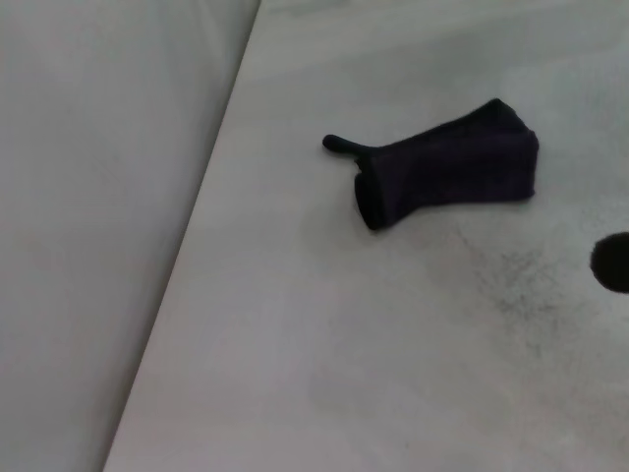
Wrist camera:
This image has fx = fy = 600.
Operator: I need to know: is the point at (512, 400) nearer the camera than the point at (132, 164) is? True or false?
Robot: True
